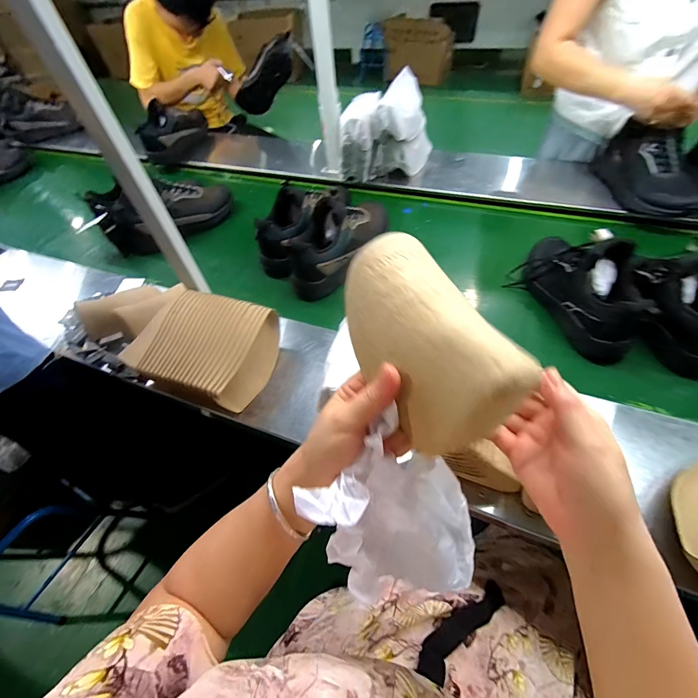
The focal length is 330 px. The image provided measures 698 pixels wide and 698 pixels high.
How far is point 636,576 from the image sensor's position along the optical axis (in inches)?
7.93

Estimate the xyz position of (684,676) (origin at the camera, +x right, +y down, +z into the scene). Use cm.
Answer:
(19.2, 18.7, 18.9)

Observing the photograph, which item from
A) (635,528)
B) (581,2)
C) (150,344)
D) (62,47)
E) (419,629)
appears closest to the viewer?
(635,528)

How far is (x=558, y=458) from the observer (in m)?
0.233

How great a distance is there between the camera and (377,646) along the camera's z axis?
40.9 centimetres

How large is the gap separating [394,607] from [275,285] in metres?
0.656

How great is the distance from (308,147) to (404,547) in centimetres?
175.9

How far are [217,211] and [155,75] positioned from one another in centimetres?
85.7

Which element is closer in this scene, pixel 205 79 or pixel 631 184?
pixel 631 184

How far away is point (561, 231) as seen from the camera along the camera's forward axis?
0.852m

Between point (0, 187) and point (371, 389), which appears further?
point (0, 187)

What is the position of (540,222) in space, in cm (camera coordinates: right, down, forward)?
(51.2, -33.7, 88.6)

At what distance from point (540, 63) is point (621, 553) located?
1052 millimetres

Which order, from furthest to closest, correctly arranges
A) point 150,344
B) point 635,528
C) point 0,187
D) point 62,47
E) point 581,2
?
point 0,187, point 581,2, point 150,344, point 62,47, point 635,528

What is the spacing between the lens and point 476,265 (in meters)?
0.801

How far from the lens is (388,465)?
247mm

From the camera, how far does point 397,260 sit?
263 mm

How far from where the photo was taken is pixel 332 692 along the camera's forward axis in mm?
228

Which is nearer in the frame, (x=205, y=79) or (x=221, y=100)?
(x=205, y=79)

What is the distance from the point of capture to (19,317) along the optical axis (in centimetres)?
105.3

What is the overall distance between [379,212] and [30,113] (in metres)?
1.546

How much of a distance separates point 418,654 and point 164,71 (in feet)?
6.409

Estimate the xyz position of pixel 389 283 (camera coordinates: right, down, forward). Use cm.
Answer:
(3.1, -5.0, 25.1)
